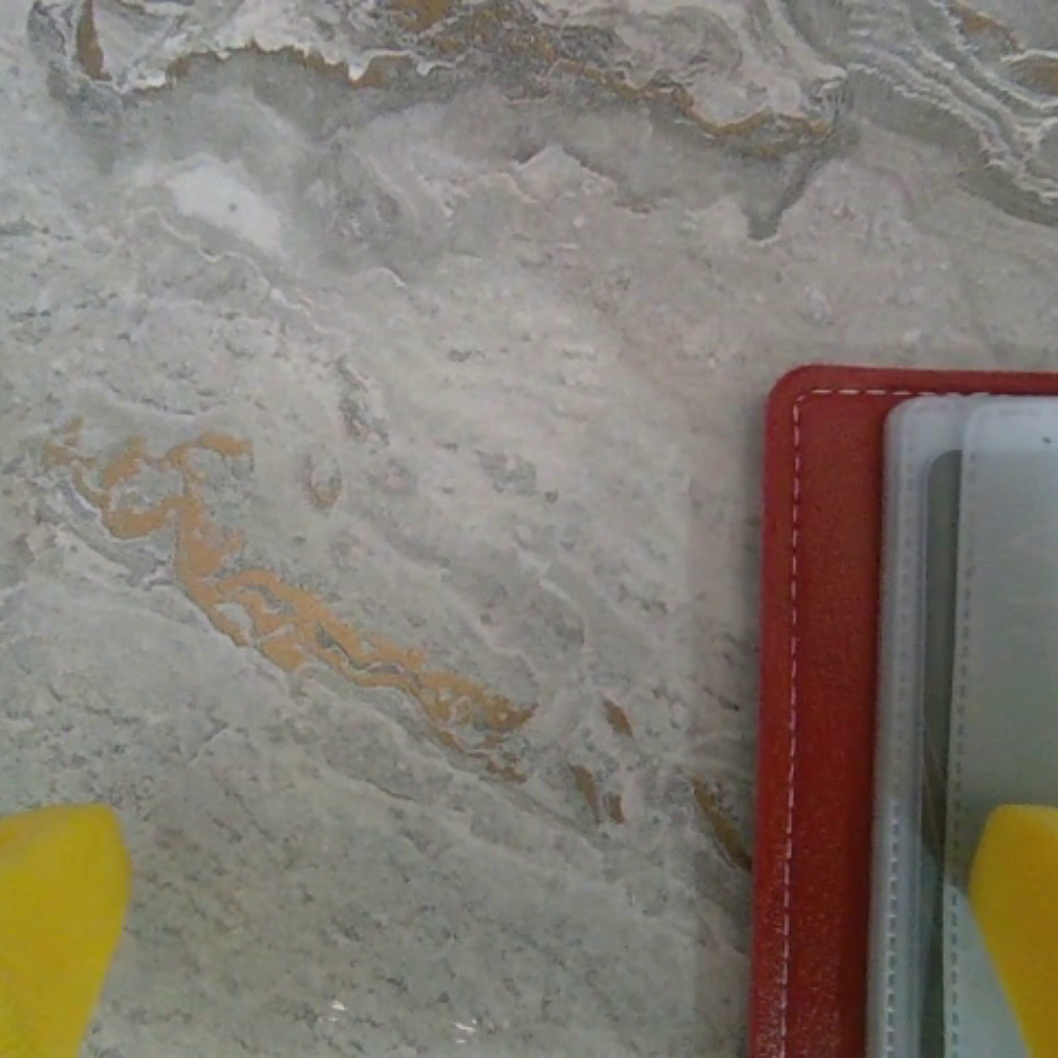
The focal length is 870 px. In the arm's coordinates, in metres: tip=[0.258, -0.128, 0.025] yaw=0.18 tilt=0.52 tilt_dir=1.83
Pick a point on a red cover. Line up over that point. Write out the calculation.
Red cover: at (823, 497)
Going straight down, the gripper lands at: (554, 823)
Error right in the image ≈ 0.033 m
Error up in the image ≈ 0.040 m
Image right, in the arm's axes = (cos(yaw), sin(yaw)) = (cos(0.18), sin(0.18)) = (0.984, 0.179)
Image up, in the arm's axes = (-sin(yaw), cos(yaw)) = (-0.179, 0.984)
Move = error right · image right + error up · image up = 0.033 · (0.984, 0.179) + 0.040 · (-0.179, 0.984) = (0.025, 0.045) m
New position = tip + move = (0.258, -0.128) + (0.025, 0.045) = (0.283, -0.083) m
Distance to move = √(0.025² + 0.045²) = 0.051 m
Already lined up (within 0.02 m)? 0.051 ≥ 0.02, so no
